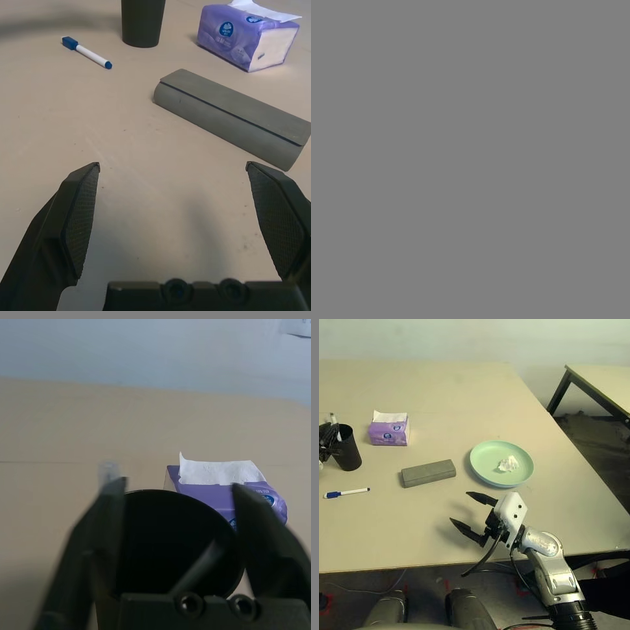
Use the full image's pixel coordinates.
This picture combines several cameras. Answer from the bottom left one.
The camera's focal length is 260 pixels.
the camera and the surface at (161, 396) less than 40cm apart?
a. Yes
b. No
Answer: b
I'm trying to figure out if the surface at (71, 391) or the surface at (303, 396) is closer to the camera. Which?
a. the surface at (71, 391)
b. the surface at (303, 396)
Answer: a
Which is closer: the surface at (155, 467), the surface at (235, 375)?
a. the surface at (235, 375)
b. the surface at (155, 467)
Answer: b
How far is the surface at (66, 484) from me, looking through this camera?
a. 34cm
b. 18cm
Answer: a
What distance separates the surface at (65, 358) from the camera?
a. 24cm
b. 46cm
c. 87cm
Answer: c
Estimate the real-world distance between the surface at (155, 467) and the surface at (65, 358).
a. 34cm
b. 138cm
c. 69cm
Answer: c
